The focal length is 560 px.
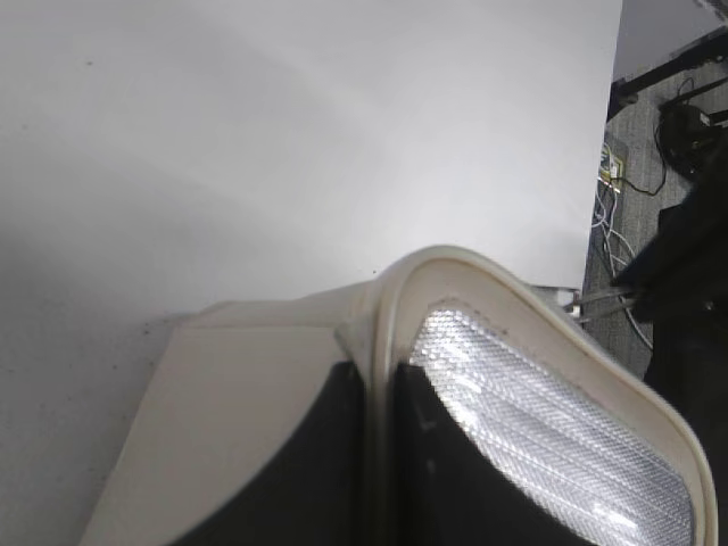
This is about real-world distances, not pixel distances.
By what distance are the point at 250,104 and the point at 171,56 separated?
4.0 centimetres

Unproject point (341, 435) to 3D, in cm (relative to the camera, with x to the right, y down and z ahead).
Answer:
(-0.3, 2.8, 8.8)

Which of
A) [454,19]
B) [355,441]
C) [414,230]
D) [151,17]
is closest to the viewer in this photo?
[355,441]

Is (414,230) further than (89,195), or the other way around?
(414,230)

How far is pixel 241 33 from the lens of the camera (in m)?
0.277

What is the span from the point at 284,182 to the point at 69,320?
4.38 inches

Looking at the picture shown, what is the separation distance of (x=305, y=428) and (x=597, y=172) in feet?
1.214

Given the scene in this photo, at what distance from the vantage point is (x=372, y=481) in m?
0.101

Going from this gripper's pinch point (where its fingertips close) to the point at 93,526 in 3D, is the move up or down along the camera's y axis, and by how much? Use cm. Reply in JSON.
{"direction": "down", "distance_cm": 6.2}

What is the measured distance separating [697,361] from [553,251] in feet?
0.459

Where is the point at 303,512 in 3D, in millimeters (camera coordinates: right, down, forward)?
(-7, 31, 68)

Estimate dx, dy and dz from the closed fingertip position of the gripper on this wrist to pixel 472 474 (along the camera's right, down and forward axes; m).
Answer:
(0.012, -0.005, -0.043)

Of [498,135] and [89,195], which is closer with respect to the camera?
[89,195]

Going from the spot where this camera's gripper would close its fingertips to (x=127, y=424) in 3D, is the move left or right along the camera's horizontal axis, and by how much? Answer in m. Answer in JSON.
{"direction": "left", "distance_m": 0.094}

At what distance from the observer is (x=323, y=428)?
0.089 metres

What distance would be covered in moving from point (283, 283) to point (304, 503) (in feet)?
0.641

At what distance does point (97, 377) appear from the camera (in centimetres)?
21.6

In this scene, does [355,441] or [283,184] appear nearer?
[355,441]

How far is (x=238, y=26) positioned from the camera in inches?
10.88

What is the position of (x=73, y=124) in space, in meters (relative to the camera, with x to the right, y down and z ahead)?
(-0.118, -0.053, 0.229)

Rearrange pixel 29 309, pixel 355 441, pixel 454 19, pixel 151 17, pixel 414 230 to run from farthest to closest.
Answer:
pixel 454 19
pixel 414 230
pixel 151 17
pixel 29 309
pixel 355 441

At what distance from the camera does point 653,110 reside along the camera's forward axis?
1771 mm

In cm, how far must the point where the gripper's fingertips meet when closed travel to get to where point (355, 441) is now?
2.8

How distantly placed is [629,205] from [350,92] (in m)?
1.513

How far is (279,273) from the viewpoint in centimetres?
26.2

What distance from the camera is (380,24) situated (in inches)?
12.75

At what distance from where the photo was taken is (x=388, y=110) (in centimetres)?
31.5
